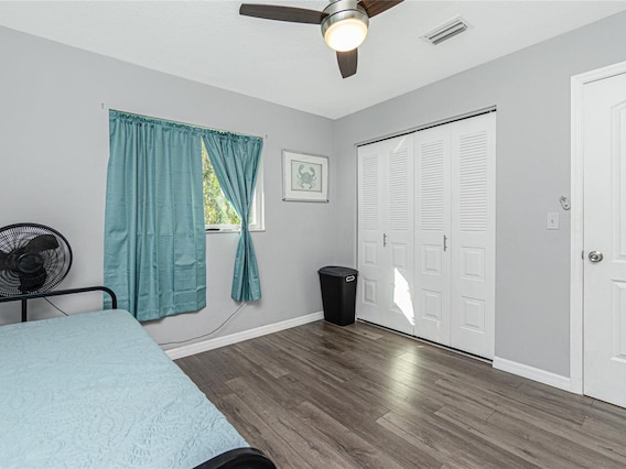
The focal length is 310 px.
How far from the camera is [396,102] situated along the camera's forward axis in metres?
3.25

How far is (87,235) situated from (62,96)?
102cm

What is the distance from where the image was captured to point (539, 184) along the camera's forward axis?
230cm

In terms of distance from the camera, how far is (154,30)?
214 centimetres

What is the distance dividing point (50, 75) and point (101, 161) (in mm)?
643

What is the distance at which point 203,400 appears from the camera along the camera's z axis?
1089 mm

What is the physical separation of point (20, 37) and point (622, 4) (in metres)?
3.89

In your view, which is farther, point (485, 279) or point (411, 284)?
point (411, 284)

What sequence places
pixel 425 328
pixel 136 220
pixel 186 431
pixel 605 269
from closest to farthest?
pixel 186 431 → pixel 605 269 → pixel 136 220 → pixel 425 328

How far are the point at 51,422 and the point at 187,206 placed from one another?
2.07 meters

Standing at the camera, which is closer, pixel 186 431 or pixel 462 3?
pixel 186 431

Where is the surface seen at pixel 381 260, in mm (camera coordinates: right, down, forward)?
(784, 294, 3529)

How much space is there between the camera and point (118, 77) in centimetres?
252

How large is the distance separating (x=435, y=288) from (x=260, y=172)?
2.15 metres

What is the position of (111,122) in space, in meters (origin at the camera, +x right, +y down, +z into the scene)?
(-1.58, -0.88, 2.49)

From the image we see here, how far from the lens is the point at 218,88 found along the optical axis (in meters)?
3.04

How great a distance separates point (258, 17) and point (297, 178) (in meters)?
1.99

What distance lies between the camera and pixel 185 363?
2.73 meters

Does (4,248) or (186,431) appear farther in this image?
(4,248)

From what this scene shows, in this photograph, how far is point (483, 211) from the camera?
2641 millimetres

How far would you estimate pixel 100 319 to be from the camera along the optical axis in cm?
199

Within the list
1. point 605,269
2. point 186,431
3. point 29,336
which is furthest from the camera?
point 605,269

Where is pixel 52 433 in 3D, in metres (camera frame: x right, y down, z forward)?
(-0.75, 0.57, 0.91)
